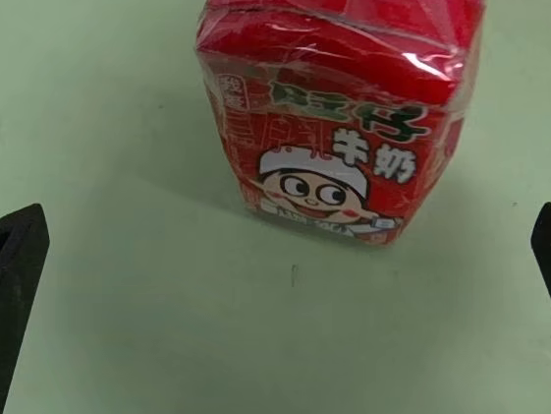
**distance camera pixel (322,240)
A rough figure will do.**
about 8 inches

**Which is nearer to us in this shot, pixel (324,346) or the red milk carton at pixel (339,94)?**
the red milk carton at pixel (339,94)

**Camera-to-pixel (379,70) range? A rough figure will do.**
about 4 inches

**Under 6.1 inches from the camera, pixel (219,2)? (yes/no)**
yes

**pixel (241,206) or pixel (218,20) nearer to camera**
pixel (218,20)

**how far away is pixel (324,346) from pixel (218,20)
A rough figure will do.**
about 4 inches

**The red milk carton at pixel (339,94) is how far from pixel (241,206)? A rough figure will do.**
about 3 inches

